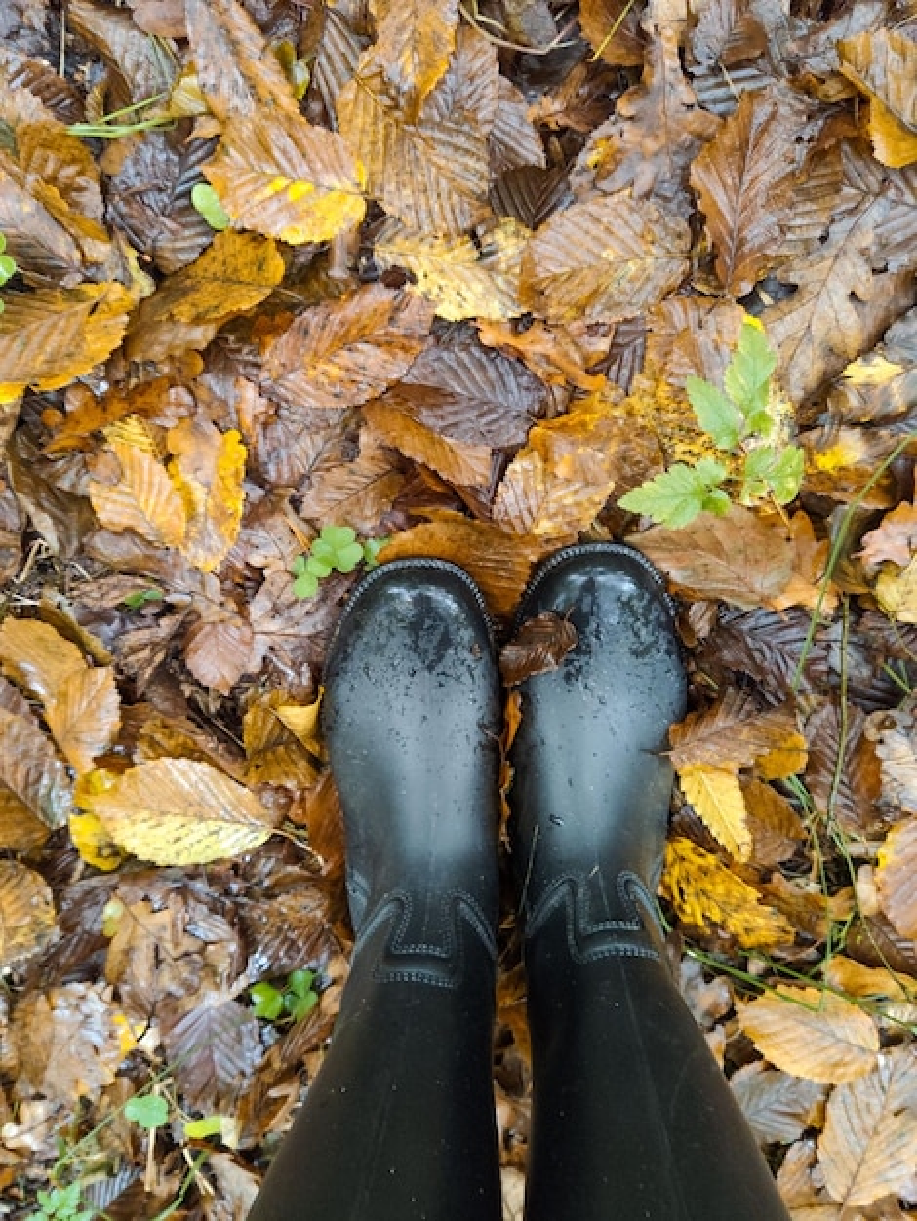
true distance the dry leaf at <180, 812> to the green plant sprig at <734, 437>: 37 centimeters
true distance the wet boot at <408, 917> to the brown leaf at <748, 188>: 42 centimeters
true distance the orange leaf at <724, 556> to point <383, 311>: 23 centimeters
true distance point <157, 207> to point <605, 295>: 24 centimeters
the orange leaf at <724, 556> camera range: 75 centimeters
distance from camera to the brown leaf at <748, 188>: 70 centimeters
